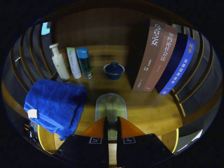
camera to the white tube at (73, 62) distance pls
241 millimetres.
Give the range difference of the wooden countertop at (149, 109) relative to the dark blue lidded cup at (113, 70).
-58 millimetres.
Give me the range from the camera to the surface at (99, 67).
361 millimetres.
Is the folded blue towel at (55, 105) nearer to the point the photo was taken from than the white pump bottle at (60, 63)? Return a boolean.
True
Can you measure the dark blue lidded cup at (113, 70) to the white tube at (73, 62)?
149 millimetres.
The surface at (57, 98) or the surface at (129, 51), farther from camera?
The surface at (129, 51).
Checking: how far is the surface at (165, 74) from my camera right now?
209 millimetres.
